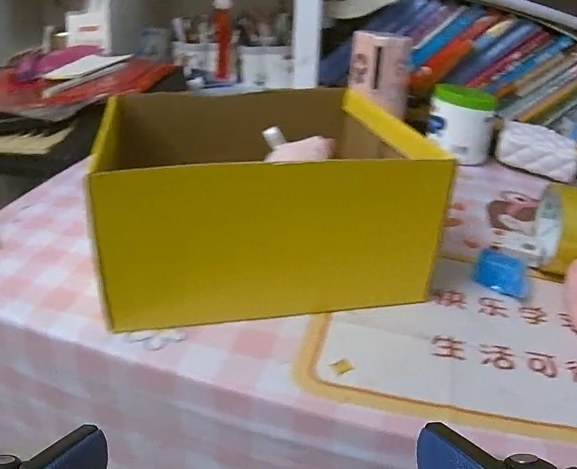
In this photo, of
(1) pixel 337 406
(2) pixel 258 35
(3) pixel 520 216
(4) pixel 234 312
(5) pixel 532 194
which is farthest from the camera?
(2) pixel 258 35

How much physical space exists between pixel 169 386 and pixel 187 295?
0.061 metres

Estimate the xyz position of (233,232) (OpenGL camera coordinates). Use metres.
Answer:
(-0.034, 0.002, -0.316)

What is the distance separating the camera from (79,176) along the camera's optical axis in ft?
1.920

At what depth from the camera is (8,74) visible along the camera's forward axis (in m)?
0.841

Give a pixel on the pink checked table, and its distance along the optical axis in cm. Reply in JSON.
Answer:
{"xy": [71, 327], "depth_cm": 33.6}

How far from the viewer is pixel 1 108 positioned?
0.680m

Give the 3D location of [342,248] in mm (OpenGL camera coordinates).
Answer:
(37, -9, -345)

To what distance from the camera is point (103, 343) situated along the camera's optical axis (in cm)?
32.3

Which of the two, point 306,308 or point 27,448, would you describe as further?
point 27,448

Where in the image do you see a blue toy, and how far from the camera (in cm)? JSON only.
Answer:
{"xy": [503, 273], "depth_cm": 40.8}

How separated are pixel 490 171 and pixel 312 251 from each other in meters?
0.451

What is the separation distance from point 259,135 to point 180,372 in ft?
0.911

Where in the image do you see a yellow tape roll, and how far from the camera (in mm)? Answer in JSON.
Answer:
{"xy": [570, 228], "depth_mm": 402}

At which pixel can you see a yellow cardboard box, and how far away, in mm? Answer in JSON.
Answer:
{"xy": [269, 238], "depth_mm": 326}

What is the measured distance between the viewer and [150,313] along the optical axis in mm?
331

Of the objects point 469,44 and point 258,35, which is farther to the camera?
point 258,35

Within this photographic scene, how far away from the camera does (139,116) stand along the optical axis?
471 millimetres

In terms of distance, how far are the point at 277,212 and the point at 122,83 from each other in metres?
0.555

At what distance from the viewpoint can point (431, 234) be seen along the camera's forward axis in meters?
0.358

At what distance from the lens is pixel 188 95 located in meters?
0.476
